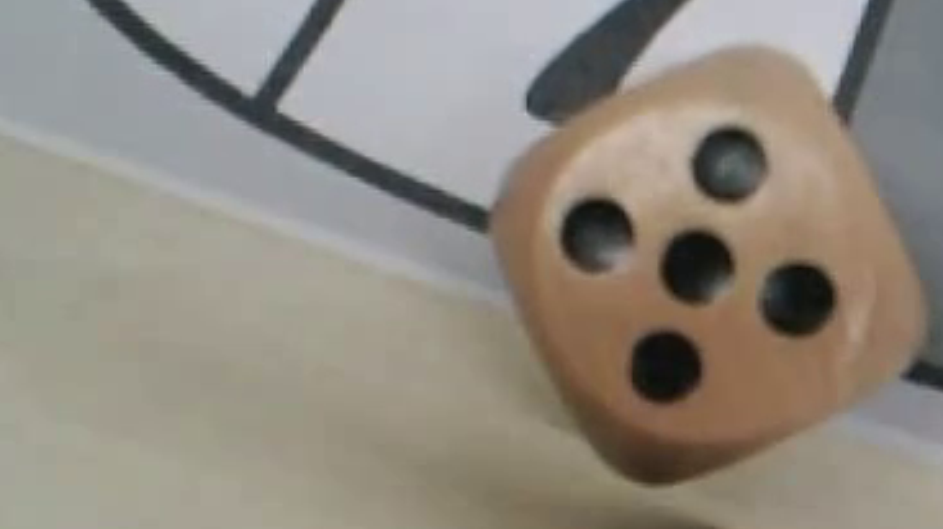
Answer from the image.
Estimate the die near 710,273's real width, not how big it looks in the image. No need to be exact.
approximately 3 cm
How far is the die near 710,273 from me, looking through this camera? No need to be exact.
approximately 10 cm
